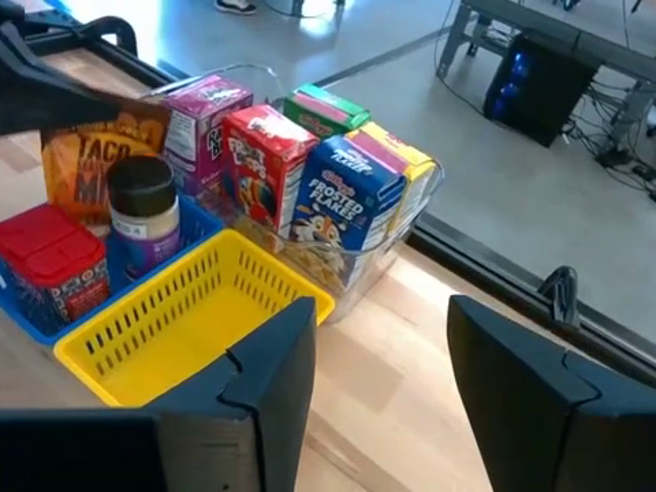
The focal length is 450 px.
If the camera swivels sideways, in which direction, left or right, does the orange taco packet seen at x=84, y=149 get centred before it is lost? left
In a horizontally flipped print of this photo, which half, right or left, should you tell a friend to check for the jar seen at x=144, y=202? right
